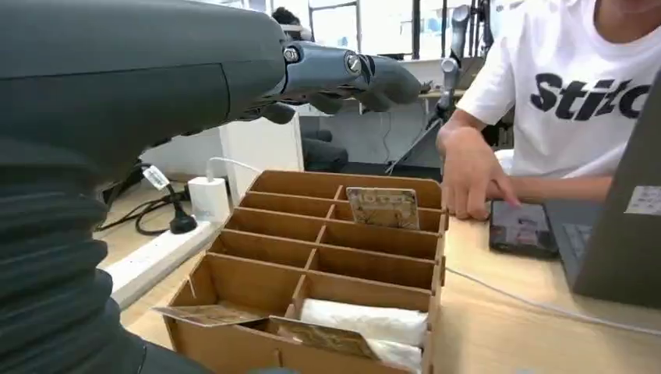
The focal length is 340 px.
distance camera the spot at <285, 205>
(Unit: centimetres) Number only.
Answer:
33.2
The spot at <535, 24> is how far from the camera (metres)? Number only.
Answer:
0.562
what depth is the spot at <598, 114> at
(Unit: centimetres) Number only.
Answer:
54.9
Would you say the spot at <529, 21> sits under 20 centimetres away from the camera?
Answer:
no
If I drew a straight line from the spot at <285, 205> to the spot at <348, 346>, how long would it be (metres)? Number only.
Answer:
0.160
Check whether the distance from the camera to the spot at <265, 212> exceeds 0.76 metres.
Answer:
no
